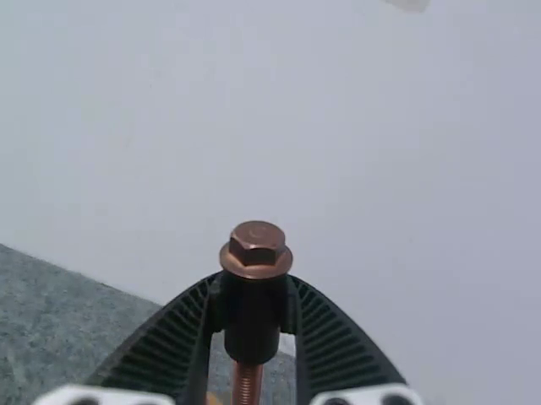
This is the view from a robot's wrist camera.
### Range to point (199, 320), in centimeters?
About 9.9 centimeters

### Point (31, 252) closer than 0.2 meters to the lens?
No

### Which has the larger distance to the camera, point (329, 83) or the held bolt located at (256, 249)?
Point (329, 83)

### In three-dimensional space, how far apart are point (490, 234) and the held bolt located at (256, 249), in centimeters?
About 31.1 centimeters

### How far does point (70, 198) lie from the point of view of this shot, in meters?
About 0.359 meters

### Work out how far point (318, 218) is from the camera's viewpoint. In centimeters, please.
About 35.1 centimeters

